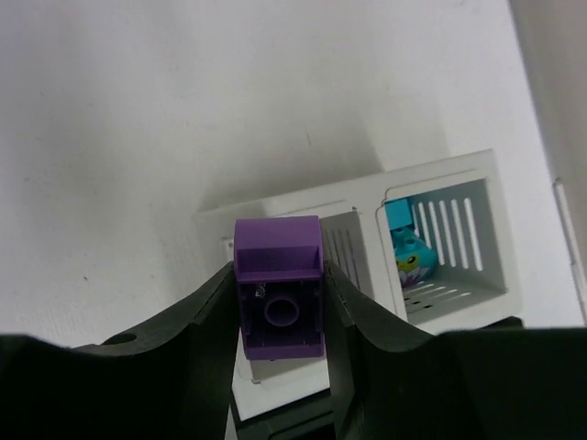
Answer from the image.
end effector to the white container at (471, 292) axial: 37 mm
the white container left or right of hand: right
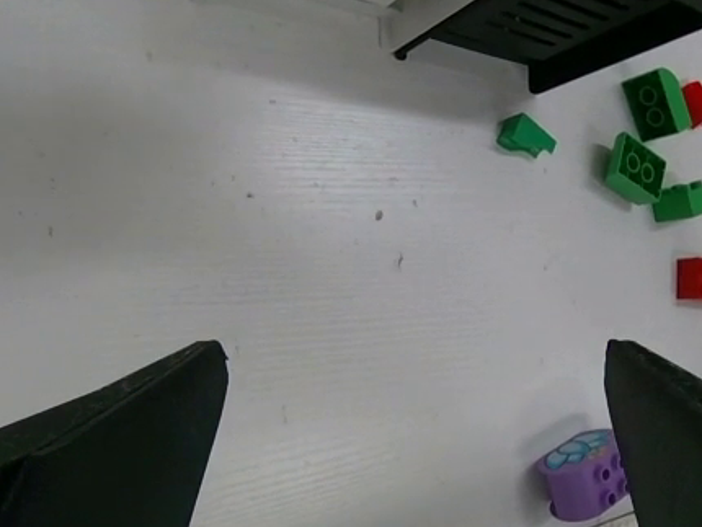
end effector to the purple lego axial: 66 mm
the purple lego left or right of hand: right
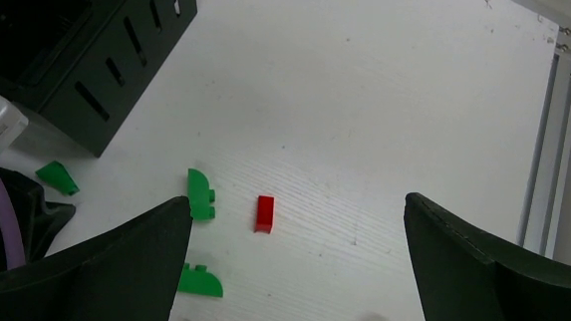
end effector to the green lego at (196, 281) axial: 51 mm
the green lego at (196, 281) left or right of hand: left
